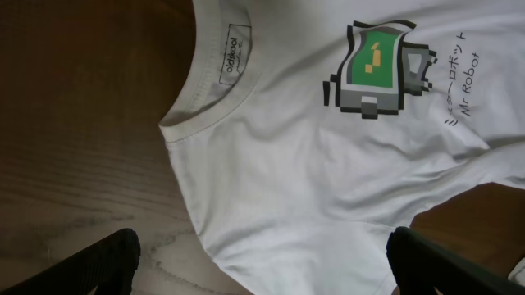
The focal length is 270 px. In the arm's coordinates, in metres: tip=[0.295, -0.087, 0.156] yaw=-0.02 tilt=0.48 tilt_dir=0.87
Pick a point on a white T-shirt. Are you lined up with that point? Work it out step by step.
White T-shirt: pixel (345, 117)
Spot straight below the gripper: (208, 167)
Error right in the image ≈ 0.147 m
Error up in the image ≈ 0.050 m
Image right, in the arm's axes = (cos(yaw), sin(yaw)) = (cos(-0.02), sin(-0.02)) = (1.000, -0.020)
Image up, in the arm's axes = (-sin(yaw), cos(yaw)) = (0.020, 1.000)
Move = error right × image right + error up × image up = 0.147 × (1.000, -0.020) + 0.050 × (0.020, 1.000) = (0.148, 0.047) m
New position = tip + move = (0.295, -0.087) + (0.148, 0.047) = (0.443, -0.040) m
Distance to move = √(0.148² + 0.047²) = 0.155 m
Lined up (within 0.02 m)? 0.155 ≥ 0.02, so no
